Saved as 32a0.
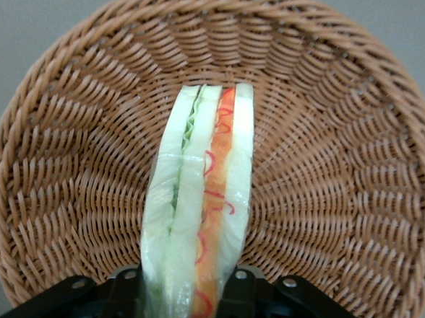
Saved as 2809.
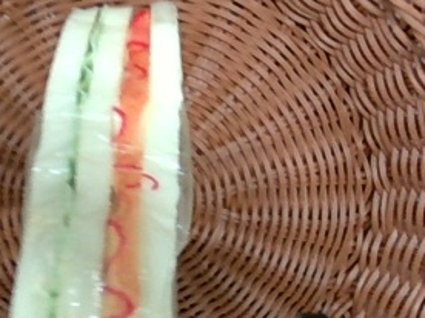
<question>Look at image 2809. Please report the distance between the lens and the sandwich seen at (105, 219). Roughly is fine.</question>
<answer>Depth: 180 mm.</answer>
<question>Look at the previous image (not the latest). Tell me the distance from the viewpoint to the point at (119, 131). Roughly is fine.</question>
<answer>Approximately 212 mm.</answer>
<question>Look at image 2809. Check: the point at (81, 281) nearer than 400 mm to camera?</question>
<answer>yes</answer>
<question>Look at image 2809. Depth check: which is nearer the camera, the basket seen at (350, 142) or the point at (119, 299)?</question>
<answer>That's the point at (119, 299).</answer>
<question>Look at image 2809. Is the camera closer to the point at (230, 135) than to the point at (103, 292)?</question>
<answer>no</answer>
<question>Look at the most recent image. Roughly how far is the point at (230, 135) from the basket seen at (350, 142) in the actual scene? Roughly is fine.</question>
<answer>I get 58 mm.</answer>
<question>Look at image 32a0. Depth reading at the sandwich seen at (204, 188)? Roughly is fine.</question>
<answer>It's roughly 133 mm from the lens.</answer>
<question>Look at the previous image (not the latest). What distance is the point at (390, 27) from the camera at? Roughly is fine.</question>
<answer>I'd say 209 mm.</answer>
